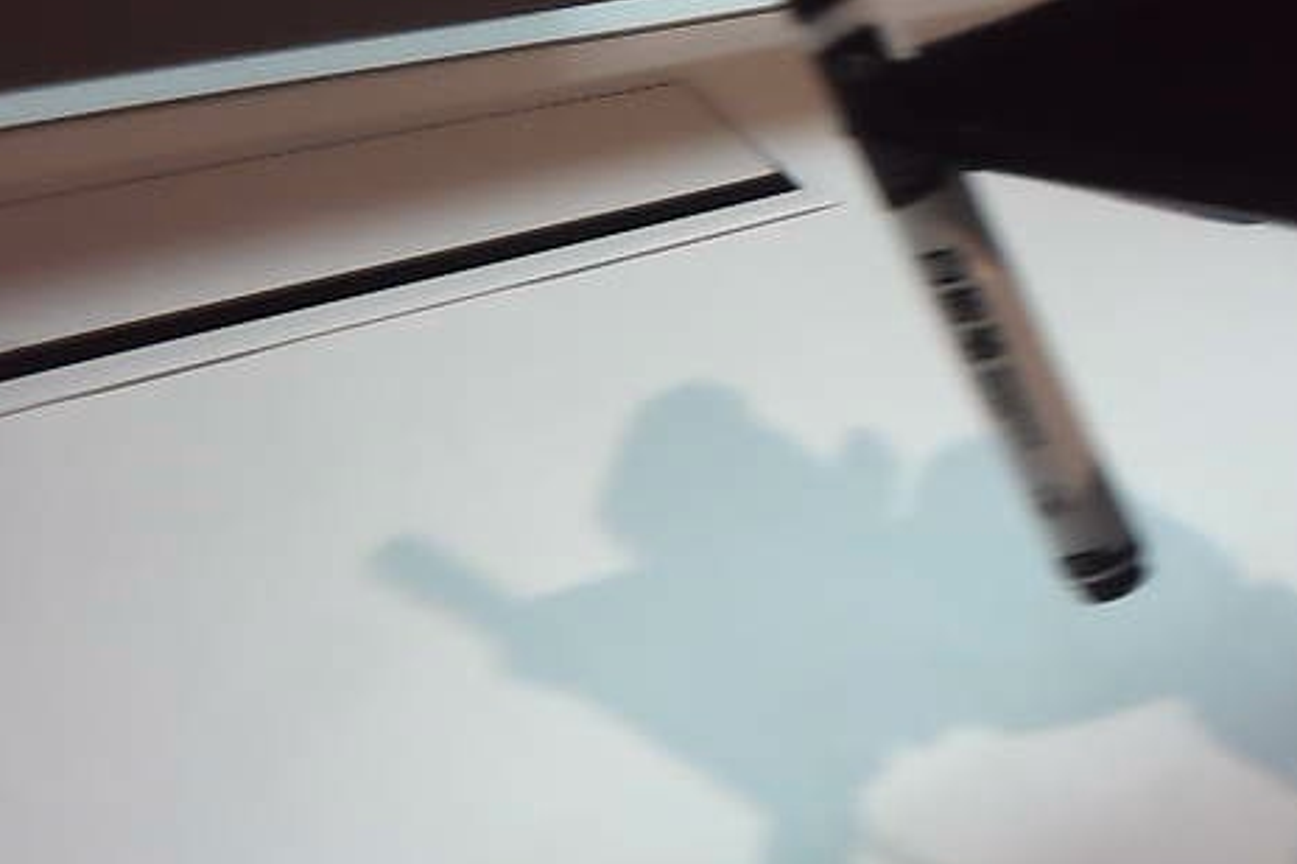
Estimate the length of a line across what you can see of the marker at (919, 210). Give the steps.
Real span ~ 1.2 cm
Opposite edges: (894, 222), (965, 189)
Span in the image = sqrt((965 - 894)**2 + (222 - 189)**2) = 78 px
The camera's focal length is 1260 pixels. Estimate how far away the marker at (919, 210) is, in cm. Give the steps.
Distance from the camera = focal length * real span / span in the image = 1260 * 1.2 / 78 = 19.4 cm
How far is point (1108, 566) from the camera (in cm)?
22.0
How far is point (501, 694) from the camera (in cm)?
31.8
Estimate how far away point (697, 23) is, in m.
0.607
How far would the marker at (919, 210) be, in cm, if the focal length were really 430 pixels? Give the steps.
Distance from the camera = focal length * real span / span in the image = 430 * 1.2 / 78 = 6.6 cm
